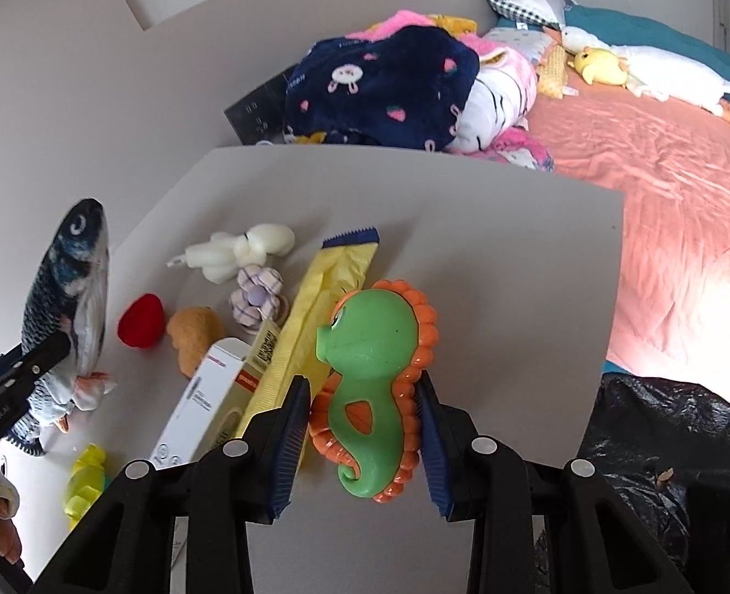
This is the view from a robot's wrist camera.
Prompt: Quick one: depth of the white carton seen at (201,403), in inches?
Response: Roughly 6 in.

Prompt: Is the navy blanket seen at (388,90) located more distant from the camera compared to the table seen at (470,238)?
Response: yes

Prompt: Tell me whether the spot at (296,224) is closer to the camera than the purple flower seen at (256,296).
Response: no

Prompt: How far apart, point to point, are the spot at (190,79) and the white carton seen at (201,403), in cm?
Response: I get 43 cm.

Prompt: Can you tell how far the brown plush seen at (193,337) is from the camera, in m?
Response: Looks like 0.17 m.

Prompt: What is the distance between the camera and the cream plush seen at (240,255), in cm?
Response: Close to 21 cm.

